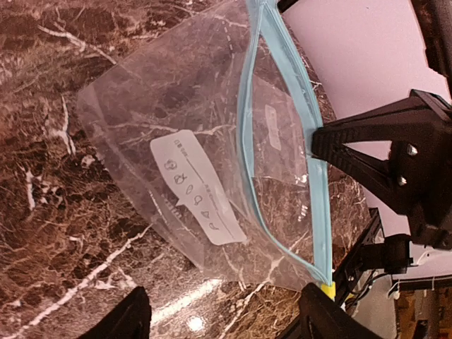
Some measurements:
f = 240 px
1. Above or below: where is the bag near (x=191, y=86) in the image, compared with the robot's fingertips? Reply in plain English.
The bag near (x=191, y=86) appears above the robot's fingertips in the image.
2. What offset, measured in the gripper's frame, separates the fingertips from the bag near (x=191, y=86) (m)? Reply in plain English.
The gripper-frame move from the fingertips to the bag near (x=191, y=86) is 0.046 meters to the left, 0.062 meters up and 0.294 meters forward.
